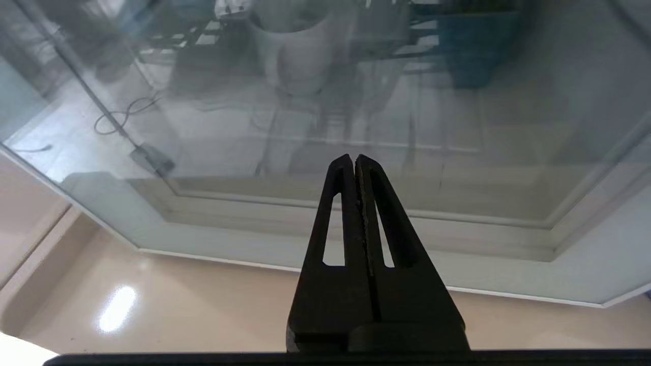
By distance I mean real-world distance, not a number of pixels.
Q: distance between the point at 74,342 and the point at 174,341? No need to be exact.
Estimated: 0.09 metres.
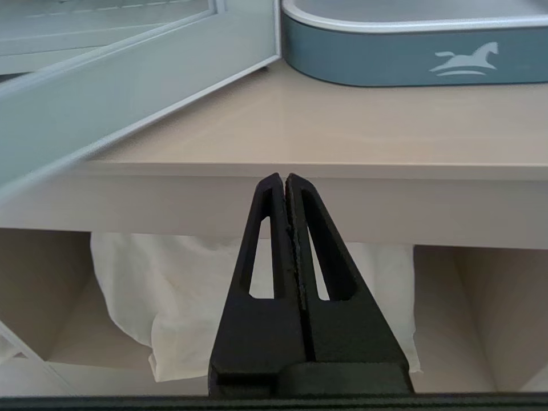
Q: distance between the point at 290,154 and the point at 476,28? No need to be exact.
Estimated: 0.20 metres.
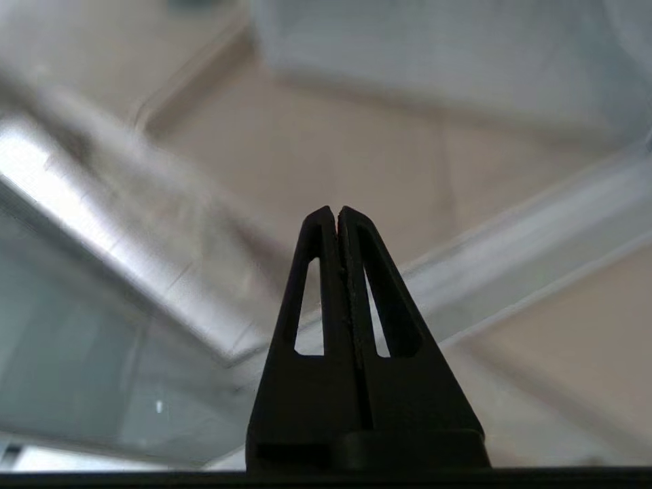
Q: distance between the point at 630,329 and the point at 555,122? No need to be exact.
Estimated: 0.16 metres.
